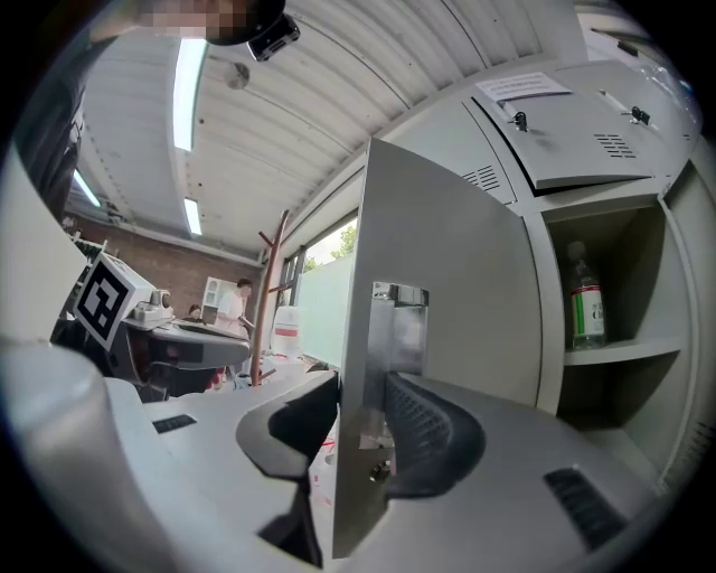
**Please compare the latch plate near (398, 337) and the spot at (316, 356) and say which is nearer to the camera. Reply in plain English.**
Between the latch plate near (398, 337) and the spot at (316, 356), the one more in the foreground is the latch plate near (398, 337).

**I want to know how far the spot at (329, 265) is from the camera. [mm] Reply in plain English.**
The z-distance from the camera to the spot at (329, 265) is 2217 millimetres.

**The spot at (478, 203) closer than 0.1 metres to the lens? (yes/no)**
No.

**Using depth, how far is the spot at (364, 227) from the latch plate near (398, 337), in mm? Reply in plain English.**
The spot at (364, 227) and the latch plate near (398, 337) sit about 79 millimetres from each other.

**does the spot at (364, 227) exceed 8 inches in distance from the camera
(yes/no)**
No.

